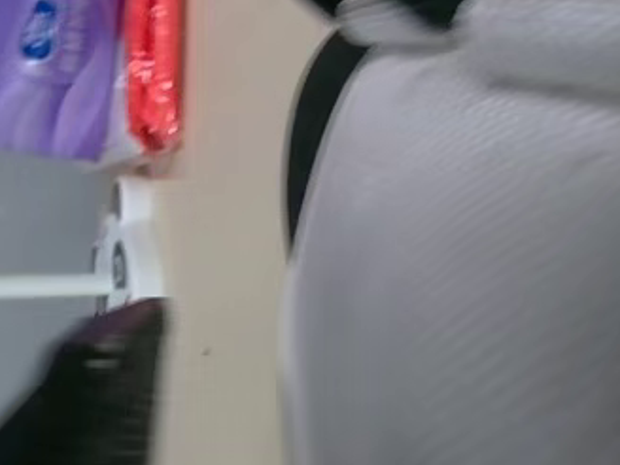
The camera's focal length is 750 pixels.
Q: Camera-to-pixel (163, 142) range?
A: ~33.0 centimeters
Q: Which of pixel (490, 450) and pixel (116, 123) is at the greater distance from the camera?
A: Pixel (116, 123)
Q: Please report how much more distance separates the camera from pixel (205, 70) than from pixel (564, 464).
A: ~23.6 centimeters
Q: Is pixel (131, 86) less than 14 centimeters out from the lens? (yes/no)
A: No
